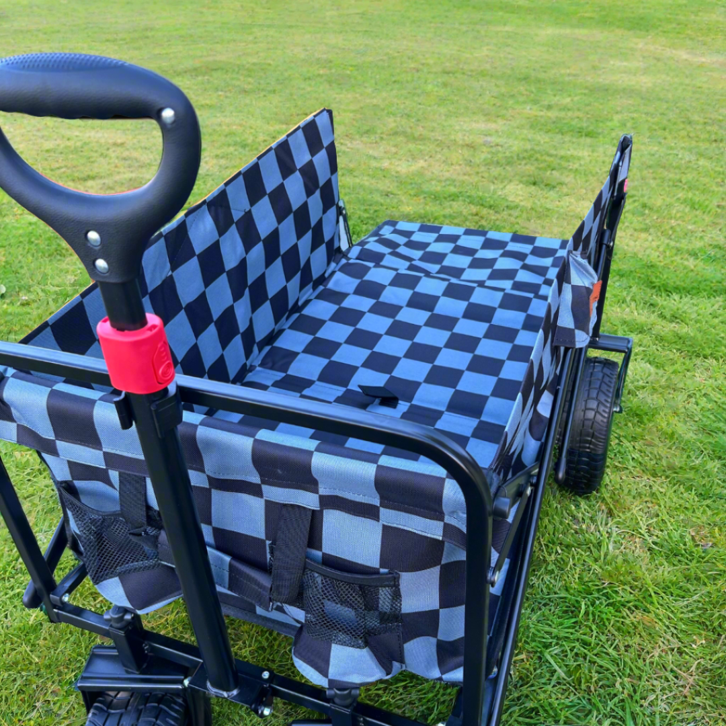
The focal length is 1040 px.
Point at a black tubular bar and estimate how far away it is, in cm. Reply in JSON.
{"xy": [176, 503], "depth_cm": 94.7}
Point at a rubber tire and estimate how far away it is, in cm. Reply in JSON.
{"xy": [591, 426], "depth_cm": 152.5}
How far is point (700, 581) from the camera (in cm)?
150.9
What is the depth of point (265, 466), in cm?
96.8
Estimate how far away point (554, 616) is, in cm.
146.1
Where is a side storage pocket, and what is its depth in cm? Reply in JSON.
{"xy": [349, 626], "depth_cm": 105.3}
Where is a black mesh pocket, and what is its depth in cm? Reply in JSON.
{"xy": [107, 539], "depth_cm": 111.3}
